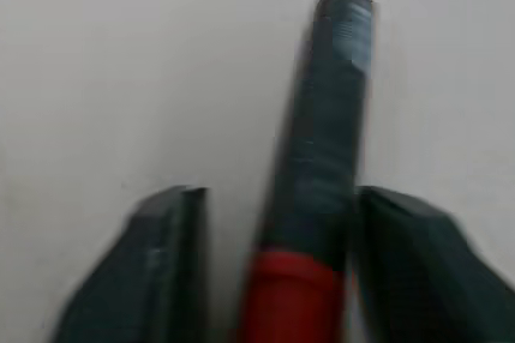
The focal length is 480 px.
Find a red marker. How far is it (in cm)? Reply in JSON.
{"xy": [315, 204], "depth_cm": 8.7}
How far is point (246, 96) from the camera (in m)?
0.126
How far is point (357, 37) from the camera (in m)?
0.115
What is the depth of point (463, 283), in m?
0.064
